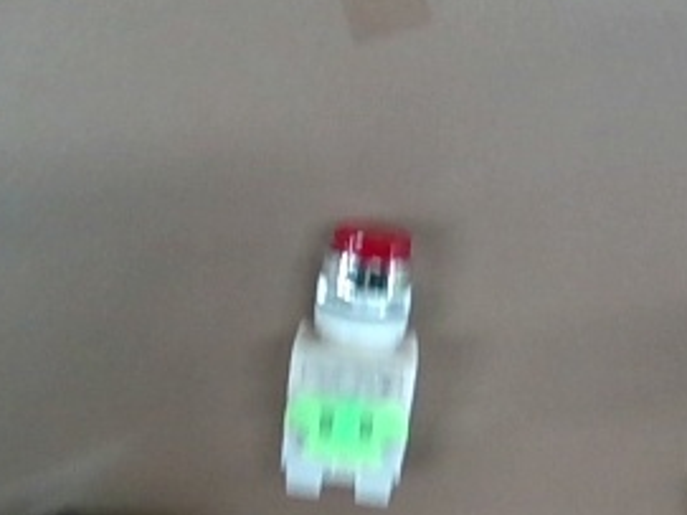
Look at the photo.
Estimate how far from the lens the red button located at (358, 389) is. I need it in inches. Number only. 11.3
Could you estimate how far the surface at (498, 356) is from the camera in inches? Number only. 12.1
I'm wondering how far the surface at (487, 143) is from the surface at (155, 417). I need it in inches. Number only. 5.3
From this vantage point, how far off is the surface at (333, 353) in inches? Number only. 11.3
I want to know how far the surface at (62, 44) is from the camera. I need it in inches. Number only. 11.6
